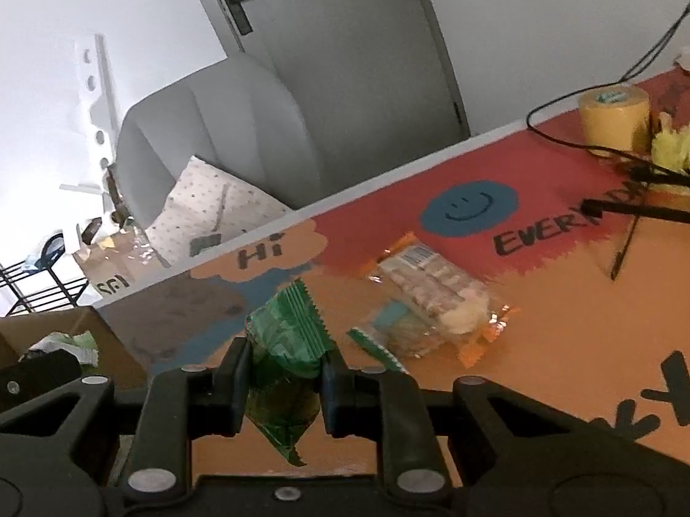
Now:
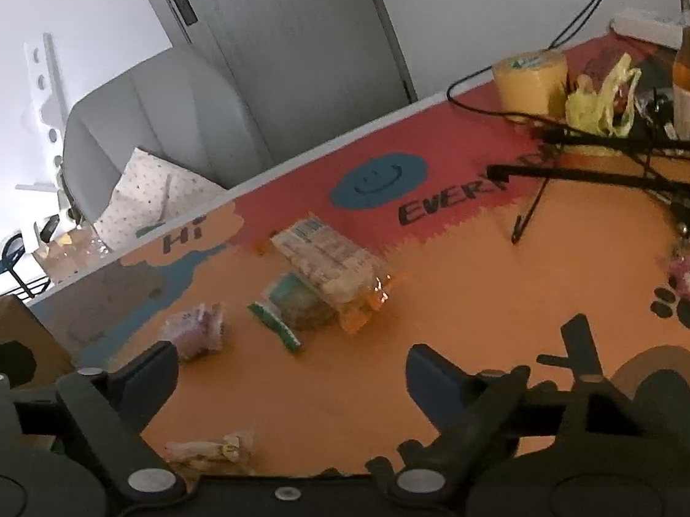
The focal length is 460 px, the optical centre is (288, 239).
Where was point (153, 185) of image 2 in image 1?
[208, 195]
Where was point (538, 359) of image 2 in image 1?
[641, 394]
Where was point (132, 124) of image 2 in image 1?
[189, 132]
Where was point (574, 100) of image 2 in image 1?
[661, 139]
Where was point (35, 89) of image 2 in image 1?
[84, 89]
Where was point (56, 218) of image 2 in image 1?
[98, 221]
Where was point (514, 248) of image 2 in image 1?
[612, 283]
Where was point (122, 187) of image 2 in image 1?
[176, 194]
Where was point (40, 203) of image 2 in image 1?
[83, 204]
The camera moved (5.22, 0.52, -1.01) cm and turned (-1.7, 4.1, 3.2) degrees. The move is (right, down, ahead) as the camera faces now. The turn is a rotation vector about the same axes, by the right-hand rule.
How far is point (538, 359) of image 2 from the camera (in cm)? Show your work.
Same point in image 1: (641, 394)
Lens distortion: too large to triangulate
Depth by eye ≈ 21.1 cm
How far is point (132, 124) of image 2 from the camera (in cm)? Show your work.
Same point in image 1: (189, 132)
Lens distortion: too large to triangulate
Depth by eye ≈ 106.4 cm
